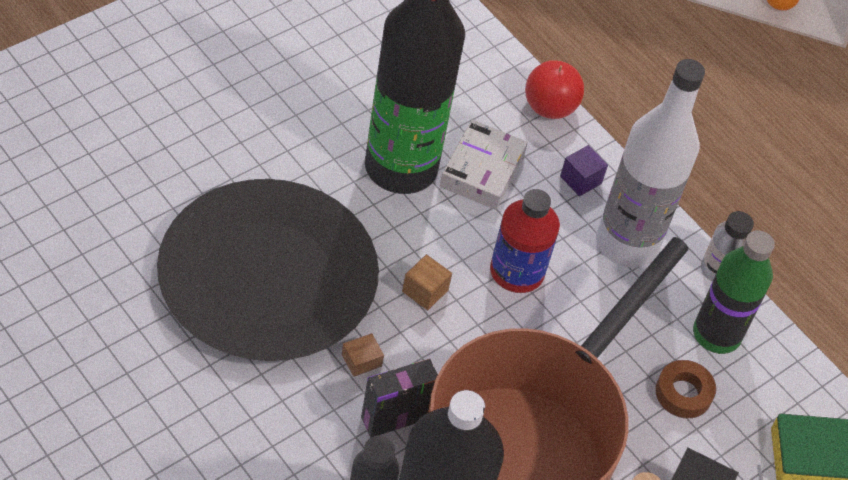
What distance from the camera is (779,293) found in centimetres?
274.0

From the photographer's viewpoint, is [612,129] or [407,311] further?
[612,129]

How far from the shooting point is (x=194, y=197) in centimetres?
195.8

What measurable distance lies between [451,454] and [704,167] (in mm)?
1480

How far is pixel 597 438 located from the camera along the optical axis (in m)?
1.81

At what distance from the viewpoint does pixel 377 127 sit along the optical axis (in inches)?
75.92

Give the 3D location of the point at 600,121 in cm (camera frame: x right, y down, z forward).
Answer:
(29.9, -20.1, 290.8)

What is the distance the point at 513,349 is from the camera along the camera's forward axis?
1.79 meters

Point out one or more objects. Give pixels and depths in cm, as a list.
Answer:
- block (427, 282): 188.1 cm
- bottle (726, 241): 192.0 cm

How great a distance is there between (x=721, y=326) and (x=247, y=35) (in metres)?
0.69

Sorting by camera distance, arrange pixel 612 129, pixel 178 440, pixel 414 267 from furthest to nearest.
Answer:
pixel 612 129
pixel 414 267
pixel 178 440

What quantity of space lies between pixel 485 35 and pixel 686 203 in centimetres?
78.3

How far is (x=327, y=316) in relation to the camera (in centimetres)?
187.4

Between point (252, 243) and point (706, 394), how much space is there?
529mm

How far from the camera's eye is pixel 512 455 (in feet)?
5.92

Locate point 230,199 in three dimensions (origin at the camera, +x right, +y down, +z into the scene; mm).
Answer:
(-219, -46, 1944)

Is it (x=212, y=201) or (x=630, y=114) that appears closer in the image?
(x=212, y=201)

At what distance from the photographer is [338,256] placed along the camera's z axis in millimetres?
1924
